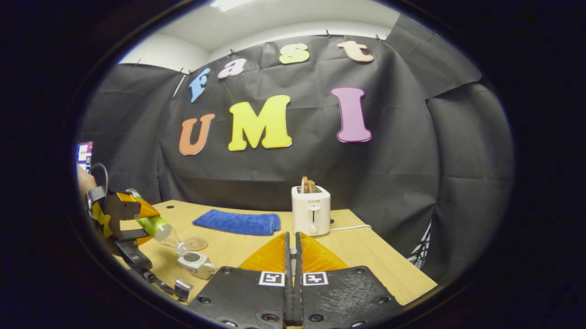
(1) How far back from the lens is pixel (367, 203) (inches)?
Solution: 22.8 inches.
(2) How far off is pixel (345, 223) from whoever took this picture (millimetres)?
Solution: 492 millimetres.
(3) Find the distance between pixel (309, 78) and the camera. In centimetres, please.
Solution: 63.2 centimetres.
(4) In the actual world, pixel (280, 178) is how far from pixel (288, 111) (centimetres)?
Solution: 36.3 centimetres.
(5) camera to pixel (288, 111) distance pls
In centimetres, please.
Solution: 65.2 centimetres.
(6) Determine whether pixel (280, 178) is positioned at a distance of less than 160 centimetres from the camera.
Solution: Yes.
